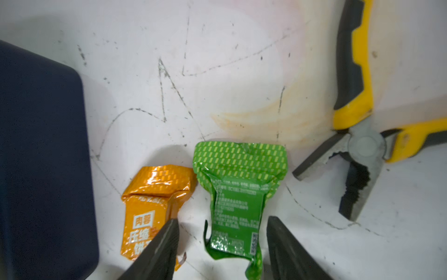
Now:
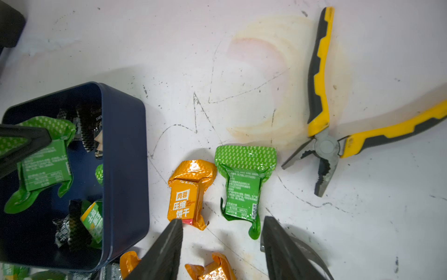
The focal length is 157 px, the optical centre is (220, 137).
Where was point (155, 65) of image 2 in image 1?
[95, 12]
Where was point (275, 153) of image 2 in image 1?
[284, 154]
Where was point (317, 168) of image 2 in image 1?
[343, 175]
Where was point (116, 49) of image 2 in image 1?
out of view
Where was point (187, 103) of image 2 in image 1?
[150, 75]
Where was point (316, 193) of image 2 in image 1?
[341, 212]
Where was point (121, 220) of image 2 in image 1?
[35, 272]
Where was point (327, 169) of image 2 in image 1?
[363, 180]
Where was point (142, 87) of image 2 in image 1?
[77, 49]
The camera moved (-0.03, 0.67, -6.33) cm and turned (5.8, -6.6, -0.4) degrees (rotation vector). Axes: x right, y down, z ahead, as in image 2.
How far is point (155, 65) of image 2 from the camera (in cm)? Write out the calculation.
In image 1: (95, 12)
Lens distortion: small, but non-square pixels can throw off triangulation
Depth by eye ≈ 22.8 cm
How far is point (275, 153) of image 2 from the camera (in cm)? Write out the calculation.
In image 1: (284, 154)
Lens distortion: small
Corrected for the turn = (284, 154) rotated by (-5.8, 6.6, 0.4) degrees = (307, 172)
Disparity in x = 307 − 275 = 32 px
Pixels from centre = 307 − 220 = 87 px
Depth = (focal length × move right − pixels from centre × move ahead) / disparity = (157 × (-0.03) − 87 × (-6.33)) / 32 = (-4.71 − (-550.71)) / 32 = 546 / 32 = 17.1 cm
